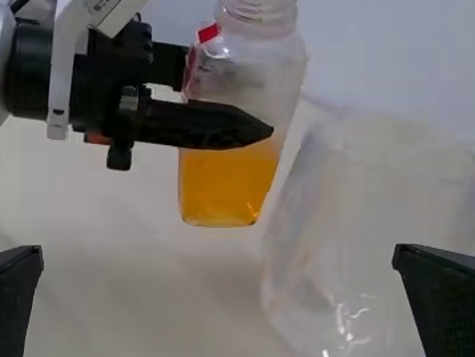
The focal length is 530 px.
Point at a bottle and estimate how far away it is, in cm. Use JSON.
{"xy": [248, 59], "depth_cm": 26.7}
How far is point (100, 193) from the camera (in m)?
0.468
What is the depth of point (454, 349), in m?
0.084
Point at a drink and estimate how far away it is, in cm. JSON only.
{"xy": [209, 200], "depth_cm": 32.7}
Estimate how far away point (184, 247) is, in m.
0.411
